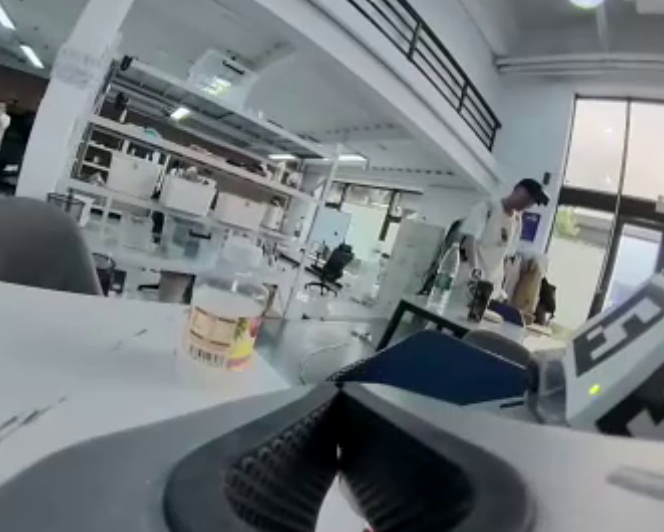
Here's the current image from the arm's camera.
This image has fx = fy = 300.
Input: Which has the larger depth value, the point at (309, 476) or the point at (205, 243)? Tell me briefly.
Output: My answer is the point at (205, 243).
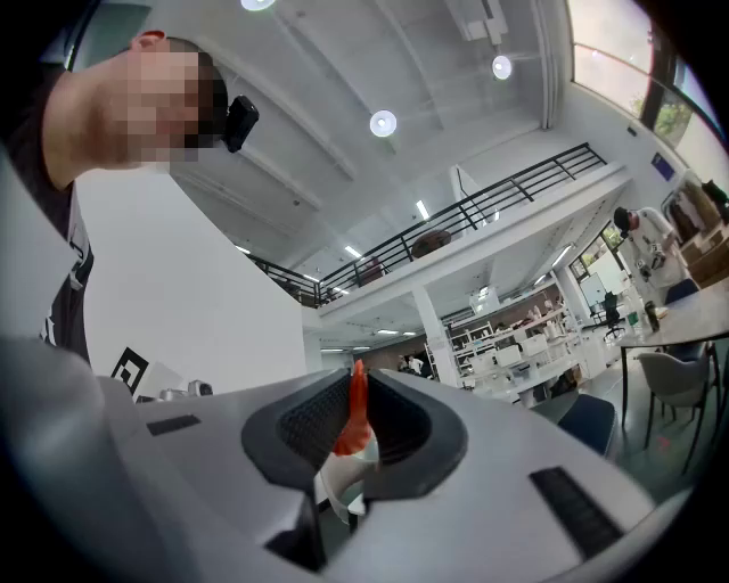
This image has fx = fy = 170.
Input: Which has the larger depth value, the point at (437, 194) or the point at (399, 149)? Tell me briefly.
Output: My answer is the point at (437, 194).
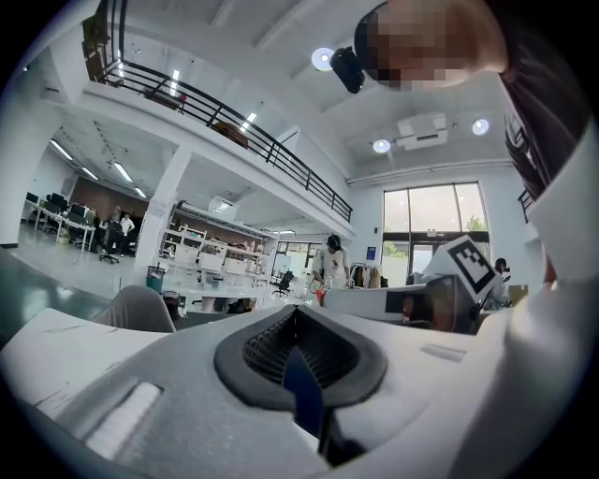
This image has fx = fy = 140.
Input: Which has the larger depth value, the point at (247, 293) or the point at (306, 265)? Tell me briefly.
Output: My answer is the point at (306, 265).
